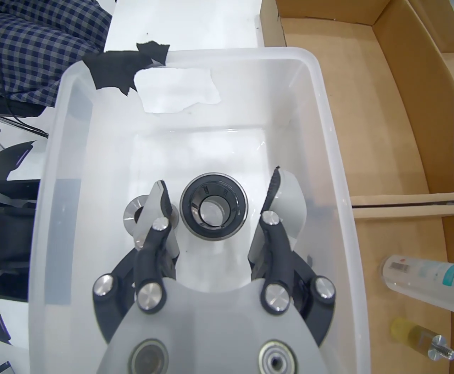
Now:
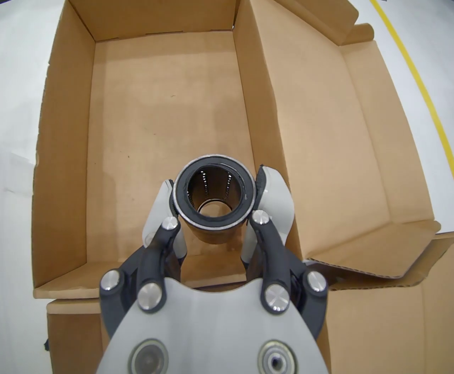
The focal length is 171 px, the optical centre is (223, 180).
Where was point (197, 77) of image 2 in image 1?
[354, 56]
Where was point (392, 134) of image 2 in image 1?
out of view
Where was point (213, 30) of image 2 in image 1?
[357, 23]
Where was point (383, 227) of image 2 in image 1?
out of view
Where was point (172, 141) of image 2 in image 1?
[345, 104]
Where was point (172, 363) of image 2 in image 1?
on the gripper
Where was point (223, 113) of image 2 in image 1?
[381, 87]
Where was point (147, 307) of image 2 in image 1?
on the gripper
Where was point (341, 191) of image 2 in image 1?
out of view
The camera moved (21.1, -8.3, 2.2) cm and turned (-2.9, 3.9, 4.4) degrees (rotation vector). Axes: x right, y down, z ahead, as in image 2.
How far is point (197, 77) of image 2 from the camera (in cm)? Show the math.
Match in image 1: (354, 56)
Lens distortion: too large to triangulate
Estimated depth ≈ 22.8 cm
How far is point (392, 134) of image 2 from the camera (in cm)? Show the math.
Match in image 1: out of view, so can't triangulate
Estimated depth ≈ 24.4 cm
